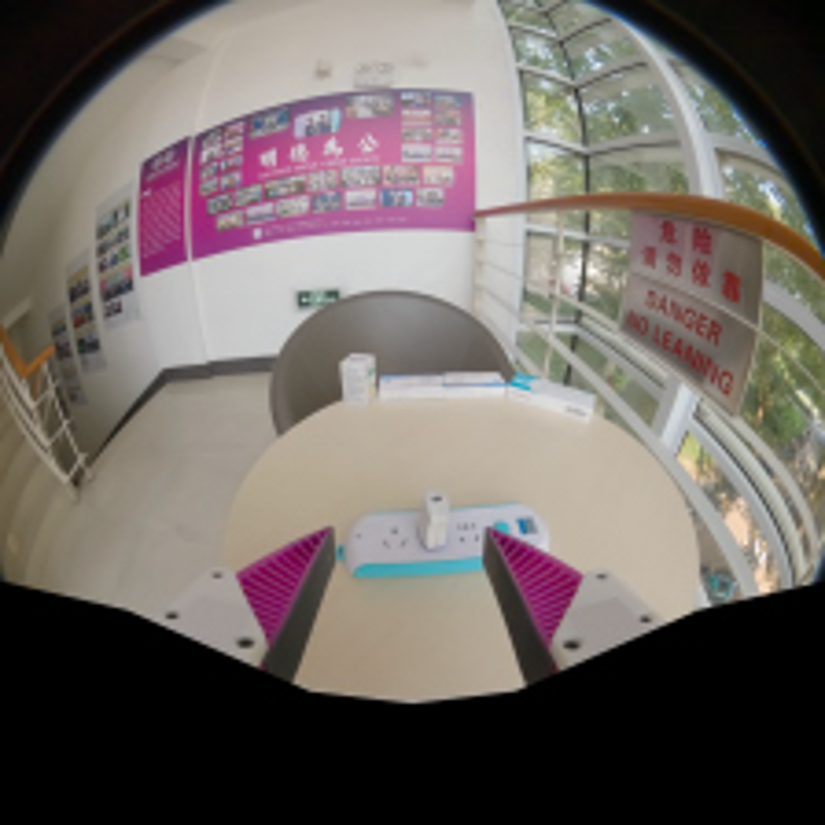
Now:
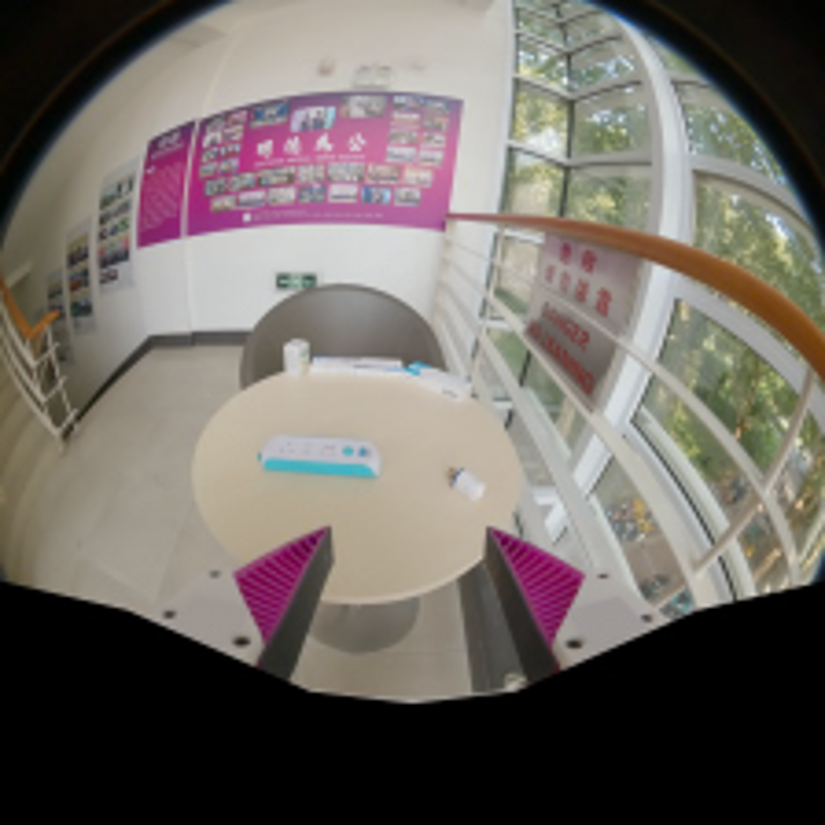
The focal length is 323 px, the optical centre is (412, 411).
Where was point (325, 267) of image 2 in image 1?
[350, 279]
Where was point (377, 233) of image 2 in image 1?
[402, 239]
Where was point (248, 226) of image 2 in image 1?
[260, 242]
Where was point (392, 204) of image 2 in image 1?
[415, 206]
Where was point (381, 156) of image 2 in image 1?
[396, 156]
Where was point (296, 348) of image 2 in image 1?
[359, 364]
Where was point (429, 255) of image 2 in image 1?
[461, 258]
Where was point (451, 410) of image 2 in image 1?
[585, 434]
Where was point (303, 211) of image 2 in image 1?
[319, 221]
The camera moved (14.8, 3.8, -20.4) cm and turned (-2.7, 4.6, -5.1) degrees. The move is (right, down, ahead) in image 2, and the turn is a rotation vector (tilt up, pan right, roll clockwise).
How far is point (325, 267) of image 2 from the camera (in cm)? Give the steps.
In image 1: (350, 279)
Lens distortion: too large to triangulate
Depth ≈ 229.8 cm
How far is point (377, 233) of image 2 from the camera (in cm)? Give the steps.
In image 1: (402, 239)
Lens distortion: too large to triangulate
Depth ≈ 217.5 cm
